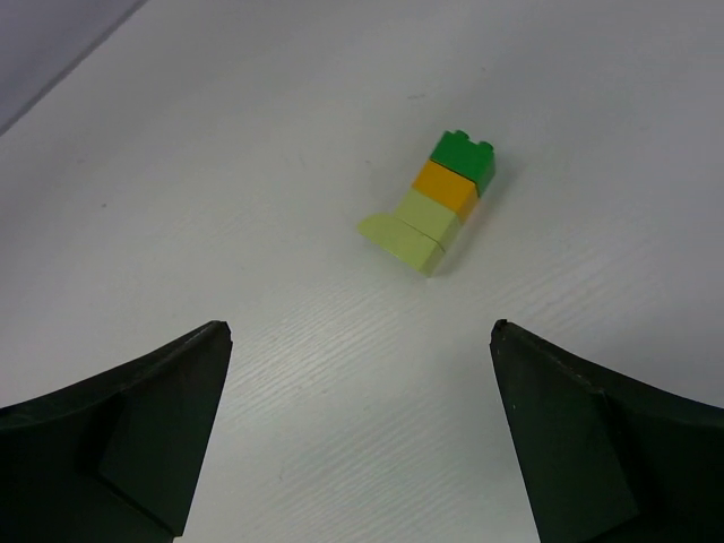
(1) Looking at this photo, what's the depth of the spot at pixel (x=508, y=117)?
Solution: 27.2 cm
(2) What's the camera's distance to the spot at pixel (x=412, y=506)?
Solution: 25.6 cm
(3) What is the depth value of the spot at pixel (x=40, y=326)?
Solution: 37.3 cm
(4) For the spot at pixel (x=671, y=507) and the spot at pixel (x=665, y=113), which is farther from the camera?
Solution: The spot at pixel (x=665, y=113)
(5) What is the distance between the spot at pixel (x=40, y=326) and the spot at pixel (x=665, y=113), measured point to point?
Solution: 47.7 cm
(6) How far away from the viewer does the spot at pixel (x=83, y=399) sit?
Solution: 8.2 cm
(7) Depth to the spot at pixel (x=258, y=444), please.
Solution: 29.3 cm
(8) need distance the spot at pixel (x=412, y=506) to the spot at pixel (x=508, y=117)
Solution: 23.9 cm
